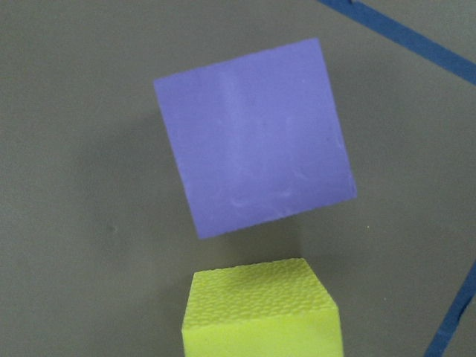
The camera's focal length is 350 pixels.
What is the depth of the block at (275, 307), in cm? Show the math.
True size ~ 6.1 cm
Edge pixels: (187, 307), (337, 307)
Size in the image = 337 - 187 = 150 px
Distance = focal length * true size / size in the image = 350 * 6.1 / 150 = 14.2 cm
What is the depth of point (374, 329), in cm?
19.6
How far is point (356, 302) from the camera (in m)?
0.19
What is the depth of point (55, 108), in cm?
17.8
